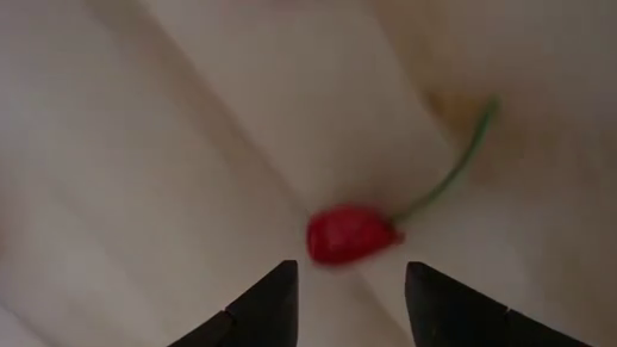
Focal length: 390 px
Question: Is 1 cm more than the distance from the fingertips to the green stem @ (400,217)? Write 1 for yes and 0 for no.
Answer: 0

